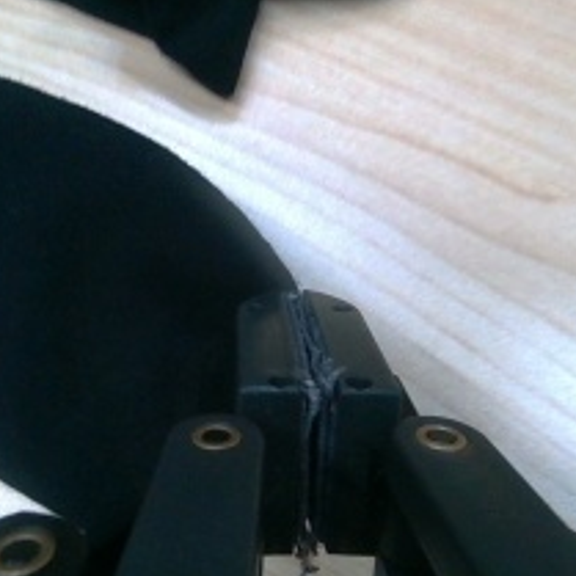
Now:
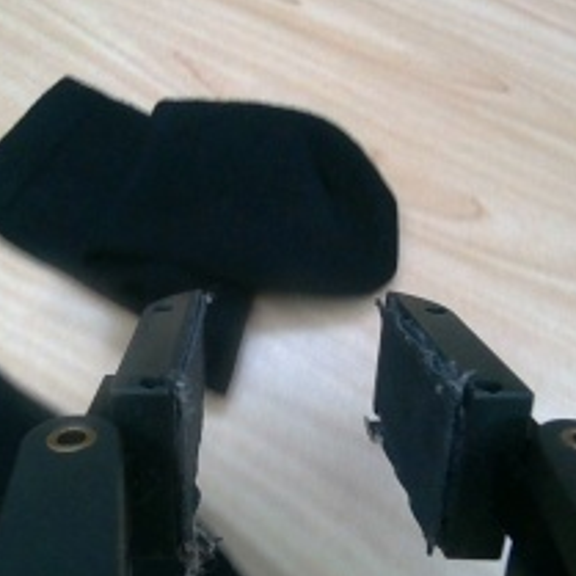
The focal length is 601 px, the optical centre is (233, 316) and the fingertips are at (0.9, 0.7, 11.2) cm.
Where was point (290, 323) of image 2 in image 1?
[305, 24]
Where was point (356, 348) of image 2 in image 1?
[383, 42]
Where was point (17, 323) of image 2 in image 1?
[11, 52]
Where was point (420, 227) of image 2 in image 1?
out of view
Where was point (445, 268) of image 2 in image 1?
out of view
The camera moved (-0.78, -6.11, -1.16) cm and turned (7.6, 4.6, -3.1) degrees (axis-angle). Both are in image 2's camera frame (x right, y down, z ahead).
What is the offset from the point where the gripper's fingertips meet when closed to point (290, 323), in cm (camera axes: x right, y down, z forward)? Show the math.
Same point in image 1: (305, 24)
Lens distortion: small
With the camera's turn undone = (305, 24) rotated by (-7.6, -4.6, 3.1) degrees = (267, 121)
Disparity in y = 121 - 323 = -202 px
Pixels from centre = 121 - 316 = -195 px
Depth = (focal length · move down - pixels from centre · move ahead) / disparity = (601 · (-6.11) - (-195) · (-1.16)) / (-202) = (-3672.11 - 226.2) / (-202) = -3898.31 / (-202) = 19.3 cm
Right of the camera = (x - centre x) · depth / focal length = (290 - 233) · 19.3 / 601 = 1.8 cm
Down from the camera = (y - centre y) · depth / focal length = (323 - 316) · 19.3 / 601 = 0.2 cm
Offset = (right, down, depth) - fingertips = (1.8, 0.2, 19.3) - (0.9, 0.7, 11.2) = (0.9, -0.5, 8.1) cm
Is that point where the fingertips would close? no
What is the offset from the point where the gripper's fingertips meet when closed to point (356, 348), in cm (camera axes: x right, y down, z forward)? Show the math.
Same point in image 1: (383, 42)
Lens distortion: small
With the camera's turn undone = (383, 42) rotated by (-7.6, -4.6, 3.1) degrees = (338, 144)
Disparity in y = 144 - 348 = -204 px
Pixels from centre = 144 - 316 = -172 px
Depth = (focal length · move down - pixels from centre · move ahead) / disparity = (601 · (-6.11) - (-172) · (-1.16)) / (-204) = (-3672.11 - 199.52) / (-204) = -3871.63 / (-204) = 19.0 cm
Right of the camera = (x - centre x) · depth / focal length = (356 - 233) · 19.0 / 601 = 3.9 cm
Down from the camera = (y - centre y) · depth / focal length = (348 - 316) · 19.0 / 601 = 1.0 cm
Offset = (right, down, depth) - fingertips = (3.9, 1.0, 19.0) - (0.9, 0.7, 11.2) = (3.0, 0.3, 7.8) cm
Is that point where the fingertips would close? no
